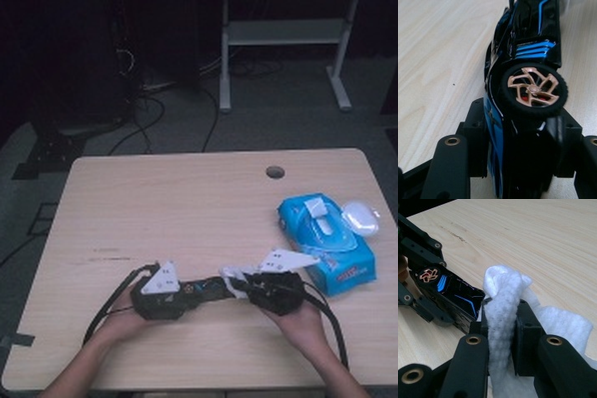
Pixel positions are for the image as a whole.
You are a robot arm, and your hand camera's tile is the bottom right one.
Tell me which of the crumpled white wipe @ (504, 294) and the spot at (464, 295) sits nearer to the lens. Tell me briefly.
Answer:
Going with the crumpled white wipe @ (504, 294).
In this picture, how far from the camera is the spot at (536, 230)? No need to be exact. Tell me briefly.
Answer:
The depth is 33 centimetres.
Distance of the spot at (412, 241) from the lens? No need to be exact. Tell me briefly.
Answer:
Close to 18 centimetres.
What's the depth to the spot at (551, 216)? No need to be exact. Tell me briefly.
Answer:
It's about 36 centimetres away.
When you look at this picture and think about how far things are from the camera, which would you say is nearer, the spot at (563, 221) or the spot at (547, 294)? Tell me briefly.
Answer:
It looks like the spot at (547, 294) is nearer.
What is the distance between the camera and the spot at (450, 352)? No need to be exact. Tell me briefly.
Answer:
That's 17 centimetres.
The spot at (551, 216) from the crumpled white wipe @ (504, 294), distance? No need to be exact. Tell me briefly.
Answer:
Close to 34 centimetres.
